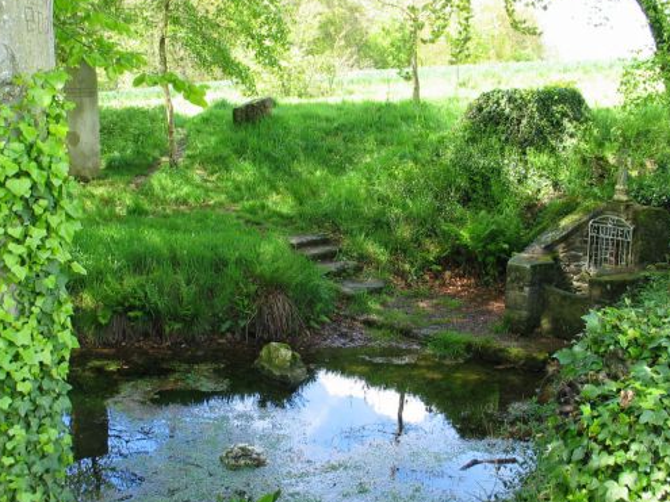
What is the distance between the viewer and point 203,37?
1438 cm

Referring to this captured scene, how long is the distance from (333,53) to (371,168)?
26.3m

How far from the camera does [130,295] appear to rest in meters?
8.94

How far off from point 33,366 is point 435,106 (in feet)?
51.0

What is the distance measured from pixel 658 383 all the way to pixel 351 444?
11.0 ft

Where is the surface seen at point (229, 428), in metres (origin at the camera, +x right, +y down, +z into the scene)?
(-0.98, 1.65, 6.72)

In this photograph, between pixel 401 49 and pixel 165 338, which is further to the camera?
pixel 401 49

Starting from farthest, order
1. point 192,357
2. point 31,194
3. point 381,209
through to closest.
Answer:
point 381,209, point 192,357, point 31,194

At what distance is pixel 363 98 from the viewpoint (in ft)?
69.4

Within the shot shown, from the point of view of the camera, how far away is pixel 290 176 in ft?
49.8

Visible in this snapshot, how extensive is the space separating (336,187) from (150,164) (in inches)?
171

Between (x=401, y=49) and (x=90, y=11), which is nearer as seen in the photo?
(x=90, y=11)

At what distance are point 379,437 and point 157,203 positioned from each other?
852 cm

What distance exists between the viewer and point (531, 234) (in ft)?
38.4

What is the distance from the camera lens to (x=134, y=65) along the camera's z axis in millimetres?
4913

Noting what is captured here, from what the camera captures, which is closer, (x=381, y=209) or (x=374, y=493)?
(x=374, y=493)

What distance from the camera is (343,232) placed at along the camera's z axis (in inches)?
512

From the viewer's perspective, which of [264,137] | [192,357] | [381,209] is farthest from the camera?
[264,137]

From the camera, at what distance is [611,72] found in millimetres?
21614

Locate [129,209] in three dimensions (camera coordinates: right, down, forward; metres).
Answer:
(-3.68, -0.75, 13.09)

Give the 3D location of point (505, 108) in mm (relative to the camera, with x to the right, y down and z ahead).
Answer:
(3281, -2730, 14105)

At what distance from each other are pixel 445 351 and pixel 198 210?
636 centimetres

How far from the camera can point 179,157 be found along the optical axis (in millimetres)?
15989
